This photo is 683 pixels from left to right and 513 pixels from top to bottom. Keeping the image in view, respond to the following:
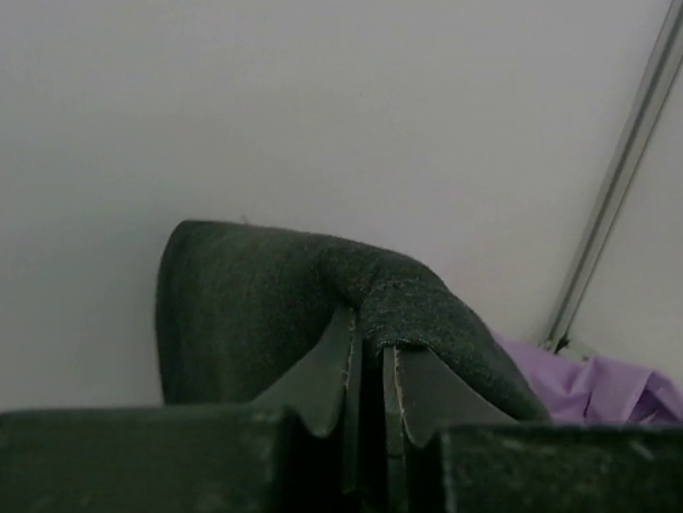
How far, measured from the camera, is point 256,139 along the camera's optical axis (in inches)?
12.93

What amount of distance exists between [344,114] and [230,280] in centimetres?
19.1

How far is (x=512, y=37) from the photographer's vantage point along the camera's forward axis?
409 millimetres

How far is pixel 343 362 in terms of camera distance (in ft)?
0.320

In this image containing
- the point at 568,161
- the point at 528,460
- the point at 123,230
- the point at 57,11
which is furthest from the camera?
the point at 568,161

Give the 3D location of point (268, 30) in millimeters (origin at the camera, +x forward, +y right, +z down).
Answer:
(295, -40, -126)

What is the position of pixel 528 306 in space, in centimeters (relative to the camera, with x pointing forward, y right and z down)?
(74.5, 26.7, 7.2)

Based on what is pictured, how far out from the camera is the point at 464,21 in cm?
37.1

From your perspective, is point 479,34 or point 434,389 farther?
point 479,34

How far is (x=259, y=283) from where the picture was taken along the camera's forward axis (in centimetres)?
18.4

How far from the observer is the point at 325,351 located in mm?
103

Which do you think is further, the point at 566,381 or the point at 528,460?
the point at 566,381

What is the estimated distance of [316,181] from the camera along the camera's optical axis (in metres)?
0.371

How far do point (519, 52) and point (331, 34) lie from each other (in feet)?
0.616

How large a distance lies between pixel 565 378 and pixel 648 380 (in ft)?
0.199

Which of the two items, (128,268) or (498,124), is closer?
(128,268)

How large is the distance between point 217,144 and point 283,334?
18.3 centimetres

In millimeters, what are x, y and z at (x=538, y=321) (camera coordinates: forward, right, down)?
(798, 301, 100)

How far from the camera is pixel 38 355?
12.44 inches

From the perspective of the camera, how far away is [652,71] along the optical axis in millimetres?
599

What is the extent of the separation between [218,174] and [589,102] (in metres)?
0.424

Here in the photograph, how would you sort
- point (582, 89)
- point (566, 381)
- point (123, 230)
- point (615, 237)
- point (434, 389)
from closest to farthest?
point (434, 389) < point (123, 230) < point (566, 381) < point (582, 89) < point (615, 237)

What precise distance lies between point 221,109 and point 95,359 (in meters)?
0.174
